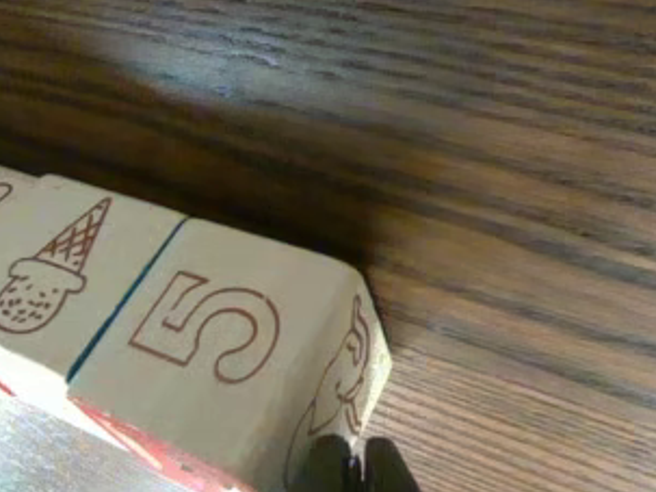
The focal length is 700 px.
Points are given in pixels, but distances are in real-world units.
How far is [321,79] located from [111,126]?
4.6 centimetres

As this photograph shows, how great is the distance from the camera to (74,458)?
20.6 cm

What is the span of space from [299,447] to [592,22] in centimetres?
6.2

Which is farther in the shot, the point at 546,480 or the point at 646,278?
the point at 546,480

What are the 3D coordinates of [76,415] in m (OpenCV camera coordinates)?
(-0.036, 0.024, 0.105)

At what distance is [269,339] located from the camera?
0.304 feet

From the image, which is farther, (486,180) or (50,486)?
(50,486)

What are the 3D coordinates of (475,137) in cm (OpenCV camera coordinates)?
(1.9, -1.4, 8.9)

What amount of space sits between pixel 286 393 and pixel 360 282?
0.79 inches

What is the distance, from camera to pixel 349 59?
0.304 ft

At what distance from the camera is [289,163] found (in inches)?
4.22

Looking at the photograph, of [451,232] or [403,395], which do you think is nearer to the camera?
[451,232]

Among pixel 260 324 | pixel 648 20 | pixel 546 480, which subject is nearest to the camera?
pixel 648 20

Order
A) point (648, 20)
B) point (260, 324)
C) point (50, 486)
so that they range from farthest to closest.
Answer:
point (50, 486), point (260, 324), point (648, 20)

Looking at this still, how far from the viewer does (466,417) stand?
0.12 metres

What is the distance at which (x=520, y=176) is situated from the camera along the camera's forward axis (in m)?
0.09

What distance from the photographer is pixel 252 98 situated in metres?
0.10

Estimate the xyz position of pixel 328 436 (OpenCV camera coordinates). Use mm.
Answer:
(0, 25, 93)

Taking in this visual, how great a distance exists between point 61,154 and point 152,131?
0.03 metres

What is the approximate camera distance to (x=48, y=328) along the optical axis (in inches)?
3.97

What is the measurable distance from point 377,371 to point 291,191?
31 millimetres

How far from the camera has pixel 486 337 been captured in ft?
0.35

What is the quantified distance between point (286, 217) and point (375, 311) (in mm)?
21
